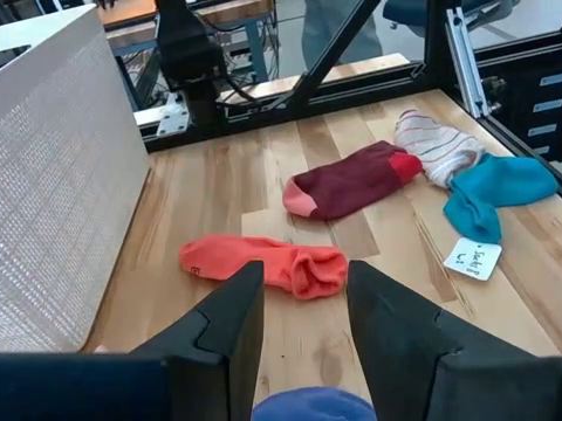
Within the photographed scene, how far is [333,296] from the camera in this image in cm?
32.6

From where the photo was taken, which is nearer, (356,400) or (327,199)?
(356,400)

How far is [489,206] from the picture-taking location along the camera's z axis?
0.343m

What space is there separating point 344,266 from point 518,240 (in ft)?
0.503

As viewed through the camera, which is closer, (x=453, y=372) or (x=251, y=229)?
(x=453, y=372)

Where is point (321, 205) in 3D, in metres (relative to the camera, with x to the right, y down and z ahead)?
(0.042, -0.005, 0.401)

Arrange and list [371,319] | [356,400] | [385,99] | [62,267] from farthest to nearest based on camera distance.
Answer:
[385,99] > [62,267] > [356,400] > [371,319]

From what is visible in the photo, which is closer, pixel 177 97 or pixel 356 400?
pixel 356 400

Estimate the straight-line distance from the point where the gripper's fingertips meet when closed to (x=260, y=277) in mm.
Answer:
20

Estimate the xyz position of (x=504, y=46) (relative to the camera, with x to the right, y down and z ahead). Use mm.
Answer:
(353, -260, 602)

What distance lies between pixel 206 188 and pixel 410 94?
0.342 meters

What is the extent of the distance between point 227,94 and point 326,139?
8.49 inches

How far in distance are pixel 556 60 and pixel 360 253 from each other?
475 mm

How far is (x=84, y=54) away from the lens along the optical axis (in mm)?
396

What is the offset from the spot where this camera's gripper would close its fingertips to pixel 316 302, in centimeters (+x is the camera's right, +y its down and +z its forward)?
(2.2, 5.9, 21.5)

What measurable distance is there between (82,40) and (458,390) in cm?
46.4

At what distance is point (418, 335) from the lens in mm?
65

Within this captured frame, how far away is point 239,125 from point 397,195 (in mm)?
286

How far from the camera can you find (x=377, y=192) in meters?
0.412

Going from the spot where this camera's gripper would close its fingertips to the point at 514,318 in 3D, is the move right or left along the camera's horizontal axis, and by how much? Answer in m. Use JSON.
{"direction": "right", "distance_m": 0.164}

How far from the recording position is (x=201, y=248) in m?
0.373

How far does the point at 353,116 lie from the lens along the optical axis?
564 millimetres

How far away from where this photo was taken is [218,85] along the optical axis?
1.858 ft

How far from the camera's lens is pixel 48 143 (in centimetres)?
31.3

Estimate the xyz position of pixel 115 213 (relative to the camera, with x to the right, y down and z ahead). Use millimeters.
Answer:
(-186, 3, 422)

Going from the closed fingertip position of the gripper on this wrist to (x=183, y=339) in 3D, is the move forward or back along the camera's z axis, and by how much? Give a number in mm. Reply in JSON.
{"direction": "back", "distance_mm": 48}

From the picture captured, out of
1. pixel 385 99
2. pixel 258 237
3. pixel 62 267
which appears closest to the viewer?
pixel 62 267
